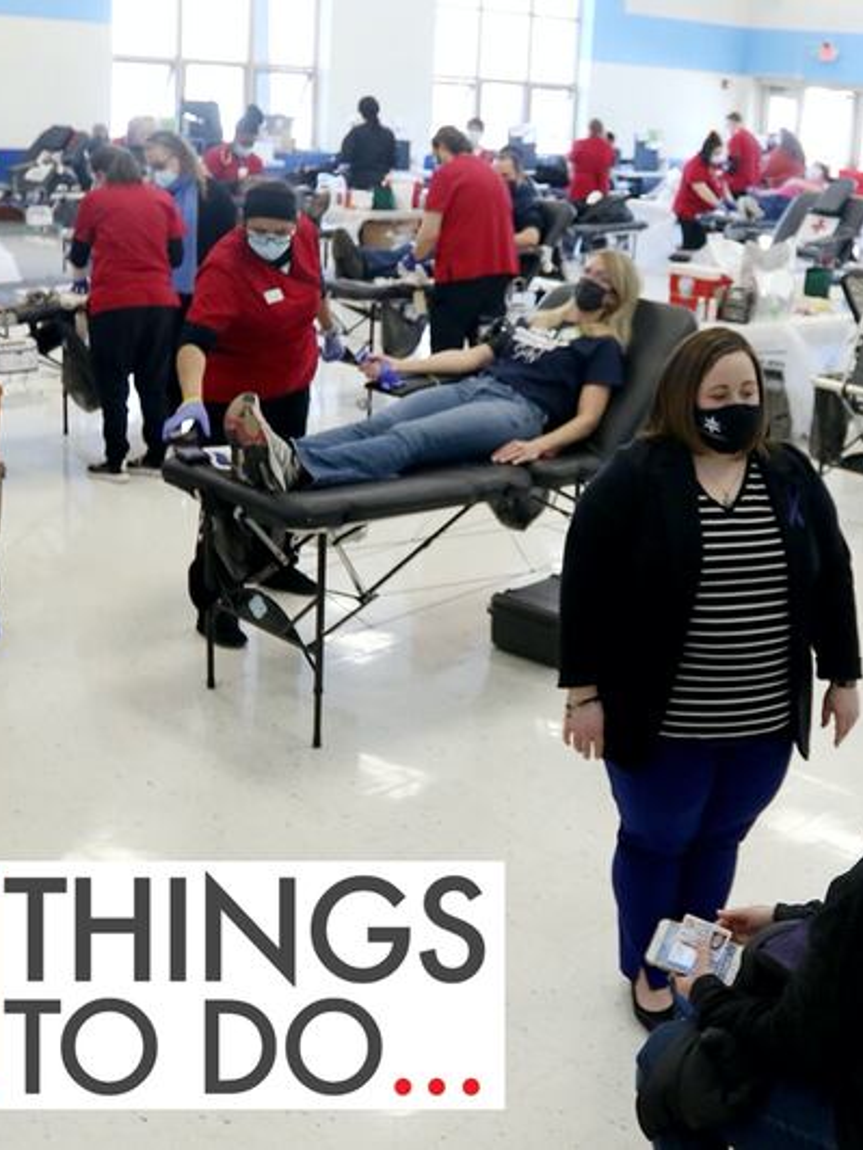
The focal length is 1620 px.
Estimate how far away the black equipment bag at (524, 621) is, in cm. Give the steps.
Endpoints: (551, 574), (551, 669)
True span ~ 25.9 cm
Apparent span = 669 - 574 = 95 px
Depth = focal length * true span / apparent span = 1620 * 25.9 / 95 = 441.7 cm
